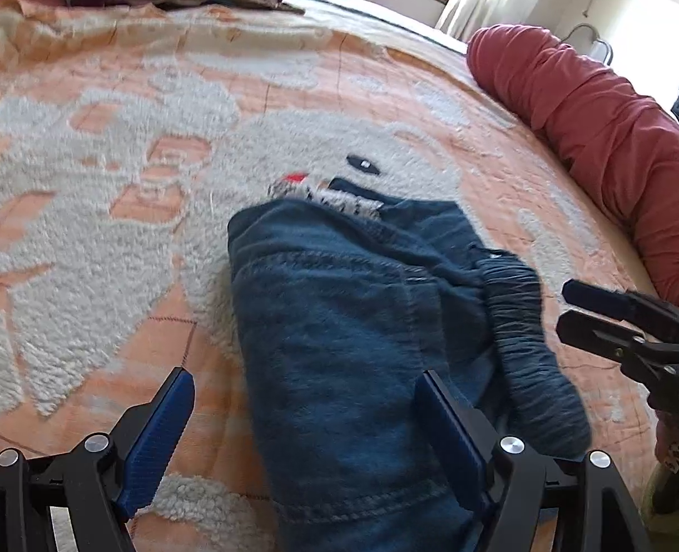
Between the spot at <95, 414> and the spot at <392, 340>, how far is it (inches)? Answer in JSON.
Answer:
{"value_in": 5.0}
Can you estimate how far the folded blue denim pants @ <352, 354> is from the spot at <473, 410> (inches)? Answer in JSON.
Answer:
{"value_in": 1.9}
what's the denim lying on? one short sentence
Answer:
The denim is lying on an orange and white patterned blanket.
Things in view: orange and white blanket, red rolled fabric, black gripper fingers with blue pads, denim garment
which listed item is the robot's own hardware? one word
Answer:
gripper
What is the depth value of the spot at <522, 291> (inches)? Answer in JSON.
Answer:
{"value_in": 5.9}
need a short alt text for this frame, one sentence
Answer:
A robot gripper reaches toward a piece of folded blue denim clothing on an orange and white patterned blanket.
